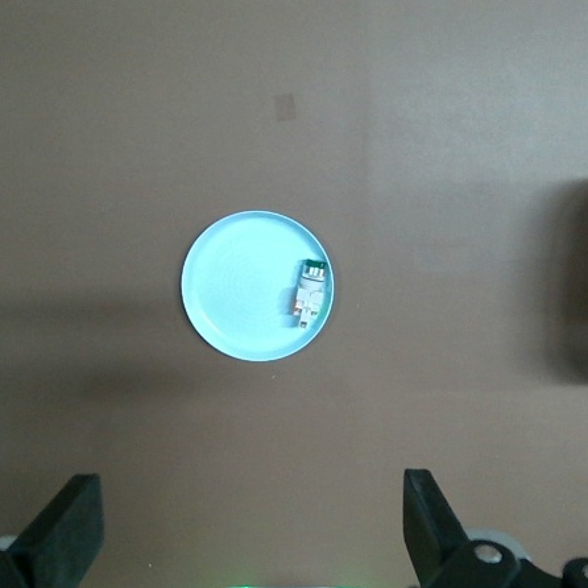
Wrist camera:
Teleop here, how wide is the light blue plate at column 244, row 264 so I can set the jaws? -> 18.4 centimeters
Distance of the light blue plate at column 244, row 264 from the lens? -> 63.0 centimeters
